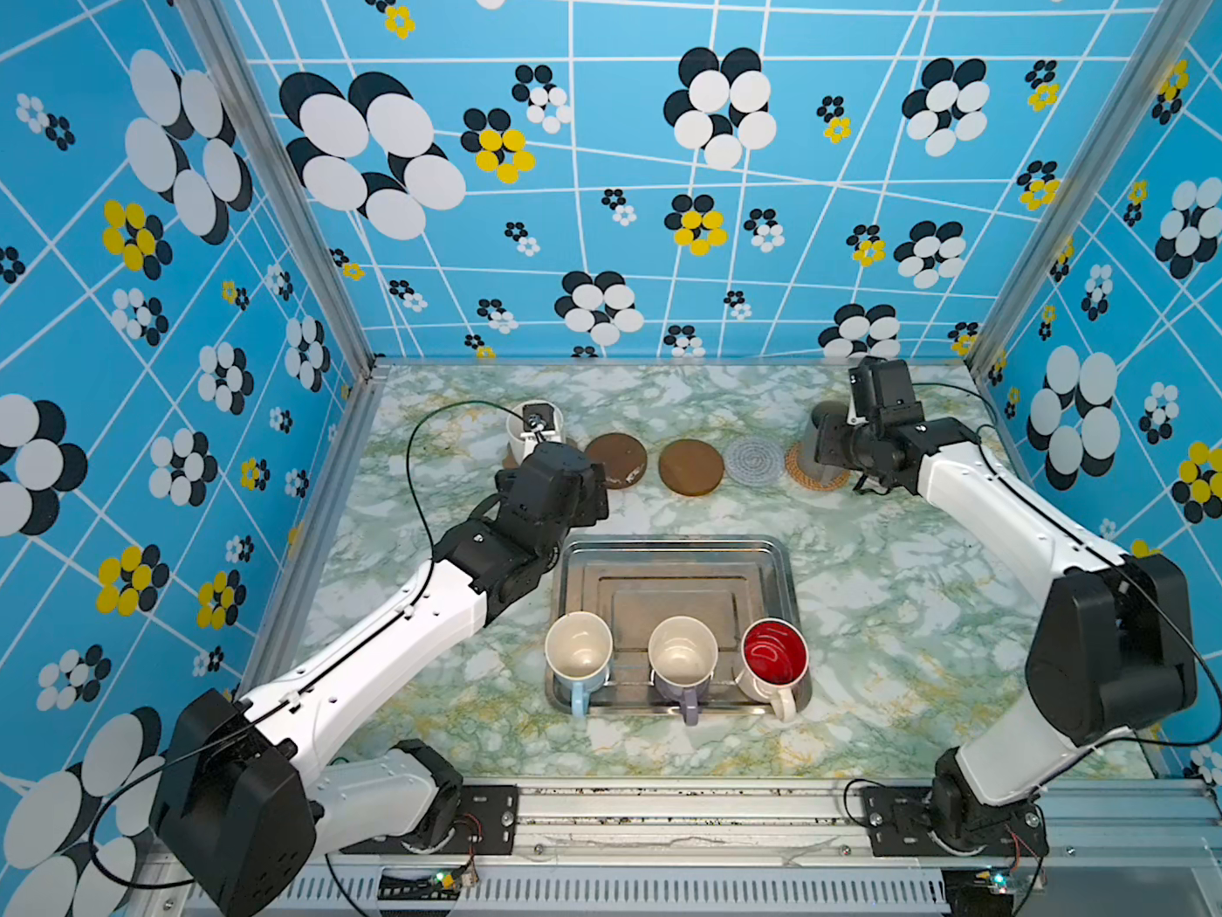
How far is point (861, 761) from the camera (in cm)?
79.4
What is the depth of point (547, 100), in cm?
89.7
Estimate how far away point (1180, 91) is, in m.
0.81
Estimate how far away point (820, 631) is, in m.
0.90
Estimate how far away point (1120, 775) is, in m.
0.78
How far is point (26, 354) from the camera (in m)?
0.58
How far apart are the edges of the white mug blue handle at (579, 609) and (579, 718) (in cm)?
12.5
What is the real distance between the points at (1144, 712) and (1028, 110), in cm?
79.7
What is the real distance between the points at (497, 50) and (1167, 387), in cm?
97.6
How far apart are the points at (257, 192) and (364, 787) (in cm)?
81.4
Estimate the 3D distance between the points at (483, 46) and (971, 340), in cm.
99.0
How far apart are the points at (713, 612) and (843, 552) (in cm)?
22.4
